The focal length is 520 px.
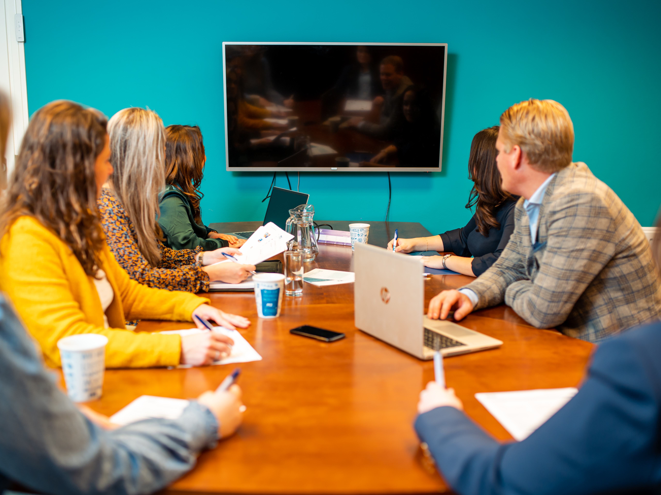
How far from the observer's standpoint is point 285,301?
160cm

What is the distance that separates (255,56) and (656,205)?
10.3 feet

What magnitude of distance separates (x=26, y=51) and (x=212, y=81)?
4.15 ft

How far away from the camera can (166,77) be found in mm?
3638

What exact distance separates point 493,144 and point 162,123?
139 centimetres

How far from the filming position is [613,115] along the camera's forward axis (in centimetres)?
381

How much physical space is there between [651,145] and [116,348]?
4046 mm

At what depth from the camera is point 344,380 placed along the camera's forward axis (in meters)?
1.05

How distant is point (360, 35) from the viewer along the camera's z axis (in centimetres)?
363

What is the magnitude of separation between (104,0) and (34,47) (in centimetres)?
58

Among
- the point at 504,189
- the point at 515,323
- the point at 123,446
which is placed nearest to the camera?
the point at 123,446

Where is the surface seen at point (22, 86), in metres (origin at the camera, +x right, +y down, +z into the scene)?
(-2.13, -1.11, 3.60)

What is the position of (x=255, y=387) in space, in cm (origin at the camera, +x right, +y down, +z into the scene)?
(-15, 27, 101)

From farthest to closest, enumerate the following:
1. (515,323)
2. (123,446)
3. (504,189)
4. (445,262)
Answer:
(445,262)
(504,189)
(515,323)
(123,446)

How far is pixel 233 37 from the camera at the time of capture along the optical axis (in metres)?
3.60

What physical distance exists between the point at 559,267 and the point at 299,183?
264cm

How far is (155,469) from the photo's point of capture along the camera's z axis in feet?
2.36

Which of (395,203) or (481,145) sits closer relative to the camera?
(481,145)

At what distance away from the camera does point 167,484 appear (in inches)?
28.6

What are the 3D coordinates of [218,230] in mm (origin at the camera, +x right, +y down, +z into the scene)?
(-651, -98, 3047)

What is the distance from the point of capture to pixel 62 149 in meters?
1.13

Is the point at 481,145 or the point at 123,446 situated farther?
the point at 481,145

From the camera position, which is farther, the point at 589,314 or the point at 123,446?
the point at 589,314
